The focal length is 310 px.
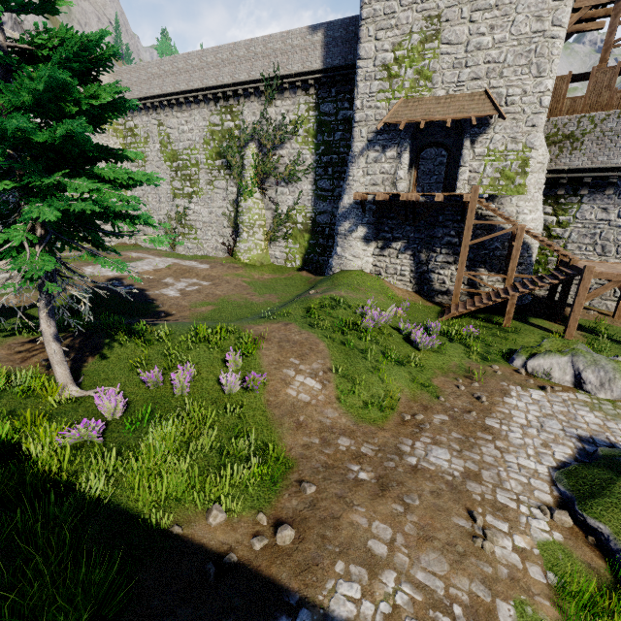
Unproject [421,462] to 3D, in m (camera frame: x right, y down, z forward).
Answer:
(2.46, 3.36, 6.87)

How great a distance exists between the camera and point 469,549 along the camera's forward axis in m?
5.01

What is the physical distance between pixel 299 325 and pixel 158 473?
7.68 meters

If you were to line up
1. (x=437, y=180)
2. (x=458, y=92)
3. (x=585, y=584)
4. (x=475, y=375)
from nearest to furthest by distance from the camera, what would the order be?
(x=585, y=584), (x=475, y=375), (x=458, y=92), (x=437, y=180)

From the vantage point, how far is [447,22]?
1564 cm

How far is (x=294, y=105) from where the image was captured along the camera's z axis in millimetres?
22797

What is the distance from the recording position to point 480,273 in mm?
16344

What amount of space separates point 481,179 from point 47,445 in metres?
20.3

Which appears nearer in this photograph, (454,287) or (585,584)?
(585,584)

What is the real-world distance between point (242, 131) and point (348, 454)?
25.6 meters

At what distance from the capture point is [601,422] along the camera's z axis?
873 cm

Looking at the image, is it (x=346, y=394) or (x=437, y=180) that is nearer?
(x=346, y=394)

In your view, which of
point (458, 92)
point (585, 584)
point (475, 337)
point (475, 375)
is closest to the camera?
point (585, 584)

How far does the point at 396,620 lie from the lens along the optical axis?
395cm

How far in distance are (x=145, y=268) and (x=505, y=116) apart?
2384cm

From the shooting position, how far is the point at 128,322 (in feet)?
40.8

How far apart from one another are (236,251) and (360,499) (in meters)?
24.0

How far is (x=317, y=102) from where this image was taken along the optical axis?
72.4ft

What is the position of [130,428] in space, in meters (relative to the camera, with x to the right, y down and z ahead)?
(-3.83, 2.51, 6.61)

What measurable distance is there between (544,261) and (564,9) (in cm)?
1182

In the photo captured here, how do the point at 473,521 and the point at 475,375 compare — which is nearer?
the point at 473,521

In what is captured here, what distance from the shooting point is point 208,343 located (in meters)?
10.1

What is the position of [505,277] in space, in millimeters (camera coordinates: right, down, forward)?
(10769, -1799, 17188)
